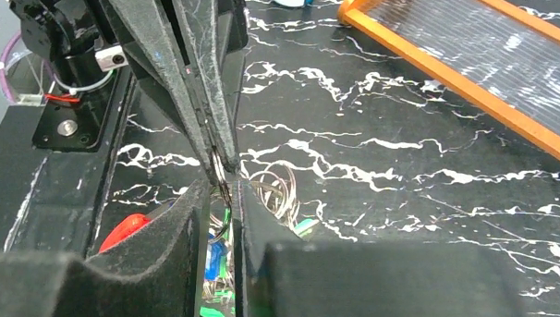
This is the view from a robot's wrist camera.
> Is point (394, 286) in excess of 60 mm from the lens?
no
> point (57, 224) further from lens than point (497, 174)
no
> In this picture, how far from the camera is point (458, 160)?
about 428 mm
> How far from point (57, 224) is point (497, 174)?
about 428 mm
